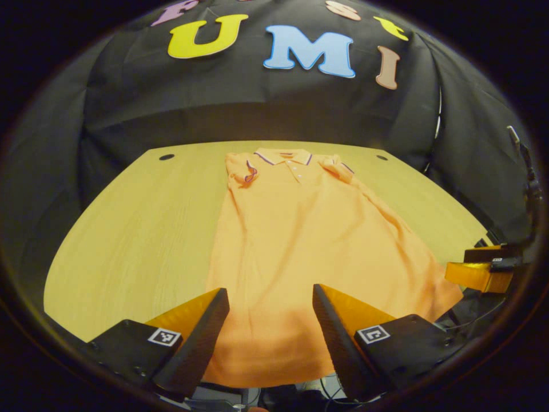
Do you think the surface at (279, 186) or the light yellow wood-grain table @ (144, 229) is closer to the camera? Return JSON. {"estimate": "light yellow wood-grain table @ (144, 229)"}
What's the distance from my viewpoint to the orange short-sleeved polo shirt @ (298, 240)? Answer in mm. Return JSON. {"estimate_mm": 276}
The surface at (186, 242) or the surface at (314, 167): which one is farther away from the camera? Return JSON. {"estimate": "surface at (314, 167)"}
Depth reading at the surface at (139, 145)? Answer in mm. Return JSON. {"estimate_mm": 646}
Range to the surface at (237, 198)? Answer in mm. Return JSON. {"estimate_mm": 350}
